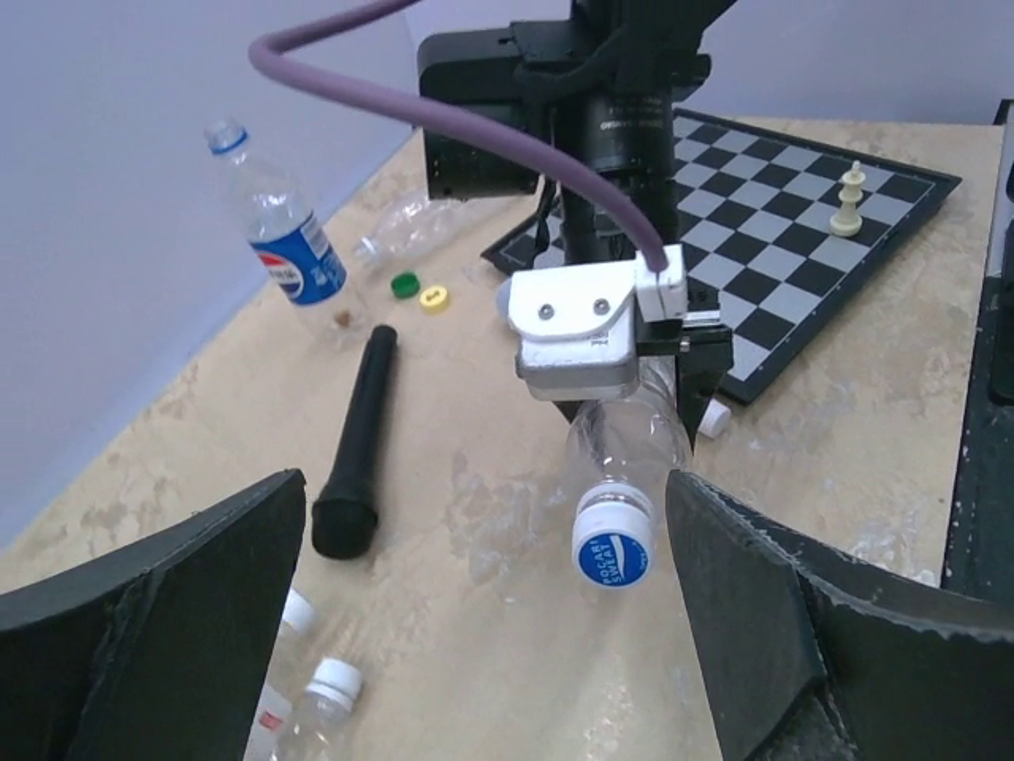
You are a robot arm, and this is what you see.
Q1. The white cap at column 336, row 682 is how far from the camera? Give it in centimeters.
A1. 37.5 cm.

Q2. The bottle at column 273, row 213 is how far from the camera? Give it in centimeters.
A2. 50.8 cm.

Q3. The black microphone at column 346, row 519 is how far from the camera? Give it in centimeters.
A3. 44.3 cm.

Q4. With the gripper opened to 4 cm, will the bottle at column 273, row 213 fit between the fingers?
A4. No.

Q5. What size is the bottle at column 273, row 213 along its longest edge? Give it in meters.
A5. 0.223 m.

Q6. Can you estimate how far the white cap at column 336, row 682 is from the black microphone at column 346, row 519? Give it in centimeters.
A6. 11.0 cm.

